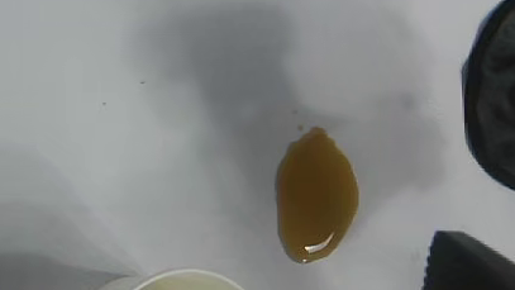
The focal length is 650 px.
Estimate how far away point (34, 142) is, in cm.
30.6
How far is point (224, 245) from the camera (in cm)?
33.6
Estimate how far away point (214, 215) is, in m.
0.336
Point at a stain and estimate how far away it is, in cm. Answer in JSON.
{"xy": [318, 188], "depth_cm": 36.2}
